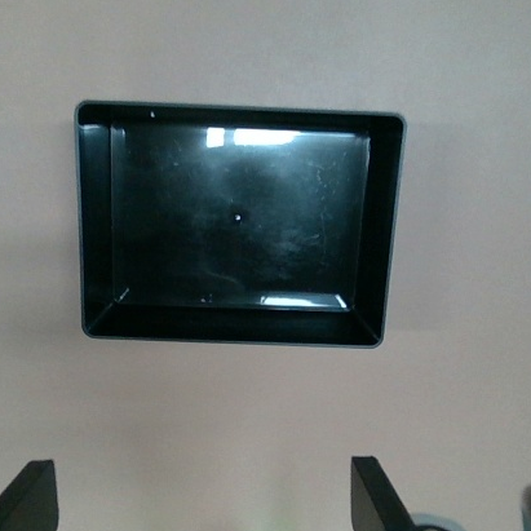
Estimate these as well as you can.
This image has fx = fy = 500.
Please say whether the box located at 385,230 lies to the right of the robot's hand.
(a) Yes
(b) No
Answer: (a) Yes
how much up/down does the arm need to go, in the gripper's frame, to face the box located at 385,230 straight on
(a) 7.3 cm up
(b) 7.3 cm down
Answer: (a) 7.3 cm up
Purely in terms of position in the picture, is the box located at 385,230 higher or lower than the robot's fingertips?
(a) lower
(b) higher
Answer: (b) higher
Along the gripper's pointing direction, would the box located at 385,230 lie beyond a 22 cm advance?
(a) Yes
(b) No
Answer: (a) Yes
